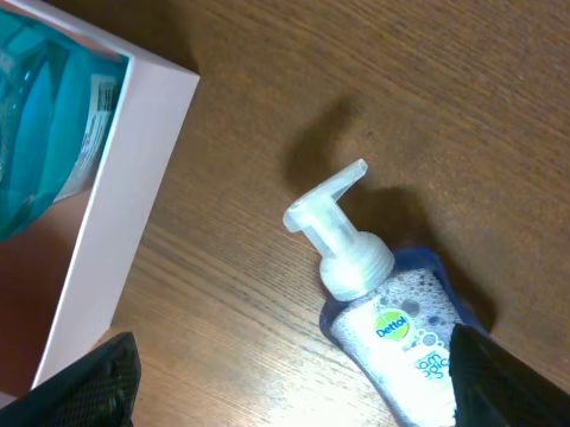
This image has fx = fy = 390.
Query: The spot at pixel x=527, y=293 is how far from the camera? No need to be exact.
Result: Roughly 25 cm from the viewpoint.
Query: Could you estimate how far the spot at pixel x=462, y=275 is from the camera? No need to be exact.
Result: It's about 25 cm away.
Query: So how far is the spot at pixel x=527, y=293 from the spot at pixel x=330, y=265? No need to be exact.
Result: The distance is about 14 cm.
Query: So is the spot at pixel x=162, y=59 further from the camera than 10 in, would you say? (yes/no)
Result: no
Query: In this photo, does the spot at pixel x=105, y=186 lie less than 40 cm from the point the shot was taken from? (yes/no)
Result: yes
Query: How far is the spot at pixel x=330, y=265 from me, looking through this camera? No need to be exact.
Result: That's 22 cm.
